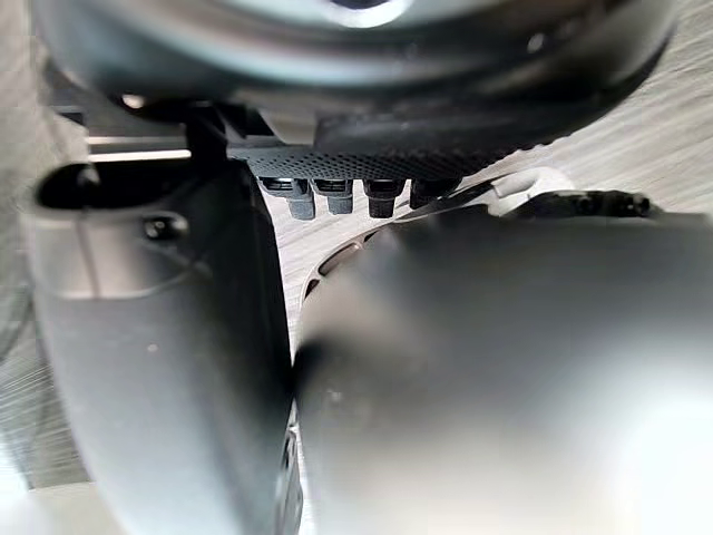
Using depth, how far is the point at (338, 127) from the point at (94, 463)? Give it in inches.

Roughly 2.7 inches

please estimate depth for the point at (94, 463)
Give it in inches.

Roughly 2.2 inches

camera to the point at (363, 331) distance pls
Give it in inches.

Roughly 2.5 inches

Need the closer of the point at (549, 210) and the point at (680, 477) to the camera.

The point at (680, 477)

